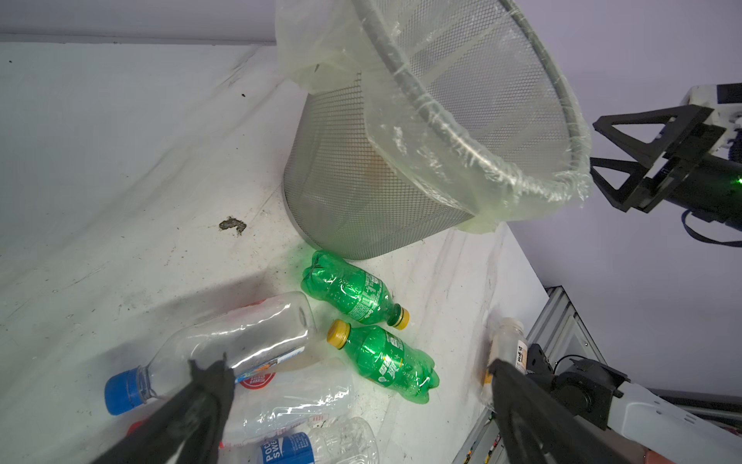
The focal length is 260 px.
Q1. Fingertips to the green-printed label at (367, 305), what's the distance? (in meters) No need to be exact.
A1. Around 0.25 m, I'd say.

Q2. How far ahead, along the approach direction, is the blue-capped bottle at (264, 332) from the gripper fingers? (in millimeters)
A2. It's 131 mm.

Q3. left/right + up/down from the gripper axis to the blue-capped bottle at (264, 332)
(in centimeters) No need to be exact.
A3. You'd move 10 cm left and 12 cm down.

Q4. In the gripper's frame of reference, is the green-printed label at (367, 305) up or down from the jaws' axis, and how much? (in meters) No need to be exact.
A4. It's 0.15 m down in the gripper's frame.

